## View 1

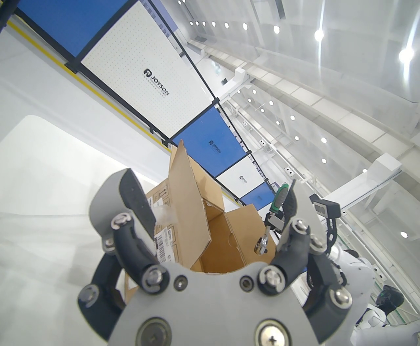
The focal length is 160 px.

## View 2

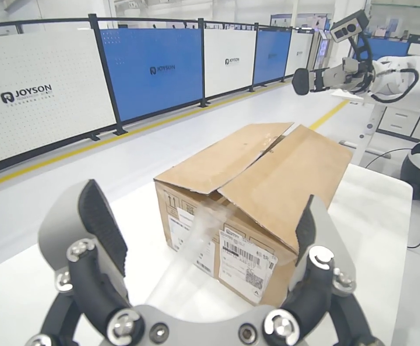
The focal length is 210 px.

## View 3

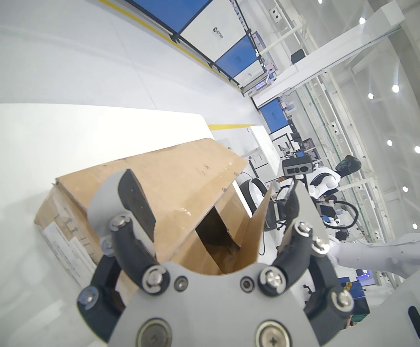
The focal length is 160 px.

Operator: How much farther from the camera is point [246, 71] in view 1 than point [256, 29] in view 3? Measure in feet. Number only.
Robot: 6.4
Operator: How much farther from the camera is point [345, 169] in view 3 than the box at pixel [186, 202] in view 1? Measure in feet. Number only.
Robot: 4.7
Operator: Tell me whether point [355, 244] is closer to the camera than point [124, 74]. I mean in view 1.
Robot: No.
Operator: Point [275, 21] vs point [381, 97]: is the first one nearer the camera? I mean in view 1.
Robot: No.
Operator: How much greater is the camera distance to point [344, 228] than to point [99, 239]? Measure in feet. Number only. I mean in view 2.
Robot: 1.2
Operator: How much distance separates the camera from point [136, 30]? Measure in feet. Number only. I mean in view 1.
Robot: 5.3
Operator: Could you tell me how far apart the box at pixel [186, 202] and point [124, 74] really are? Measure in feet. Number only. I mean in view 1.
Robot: 7.5
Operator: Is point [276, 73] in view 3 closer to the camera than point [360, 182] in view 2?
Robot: No.
